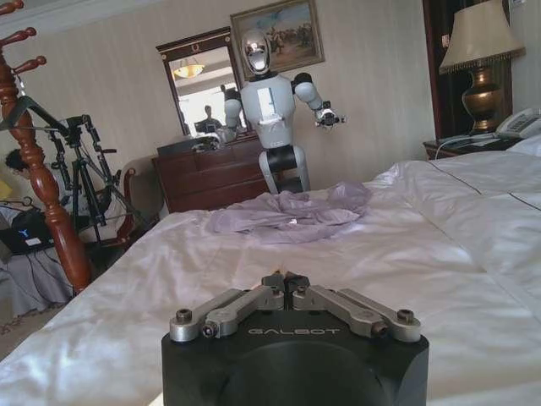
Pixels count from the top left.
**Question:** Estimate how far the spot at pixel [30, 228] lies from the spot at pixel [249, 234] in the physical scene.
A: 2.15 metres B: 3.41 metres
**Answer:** A

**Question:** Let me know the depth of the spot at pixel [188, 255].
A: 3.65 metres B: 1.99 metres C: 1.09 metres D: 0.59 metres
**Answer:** C

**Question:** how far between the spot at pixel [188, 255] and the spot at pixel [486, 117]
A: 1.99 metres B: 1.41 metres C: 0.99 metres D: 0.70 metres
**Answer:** A

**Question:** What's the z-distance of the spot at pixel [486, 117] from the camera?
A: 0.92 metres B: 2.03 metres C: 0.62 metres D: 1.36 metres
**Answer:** B

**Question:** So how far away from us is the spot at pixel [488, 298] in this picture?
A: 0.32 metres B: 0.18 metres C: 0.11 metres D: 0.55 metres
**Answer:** D

